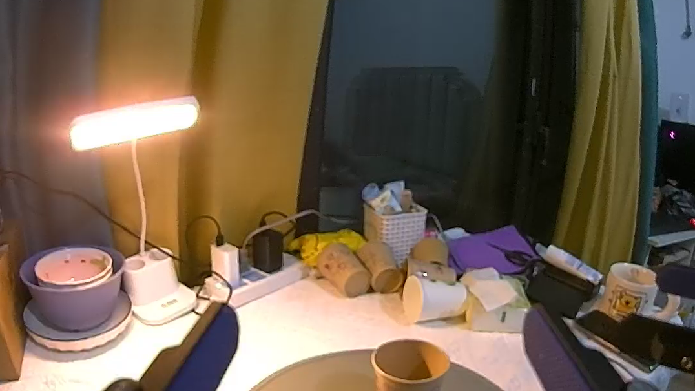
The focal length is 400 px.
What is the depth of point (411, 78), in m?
0.974
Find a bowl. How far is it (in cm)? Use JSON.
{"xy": [70, 308], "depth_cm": 37.0}
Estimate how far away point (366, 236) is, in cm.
79.6
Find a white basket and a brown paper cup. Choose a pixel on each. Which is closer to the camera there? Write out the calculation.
White basket: at (396, 229), depth ≈ 74.0 cm
Brown paper cup: at (339, 264), depth ≈ 65.3 cm
Depths: 65.3 < 74.0
Answer: brown paper cup
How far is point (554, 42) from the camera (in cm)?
117.8
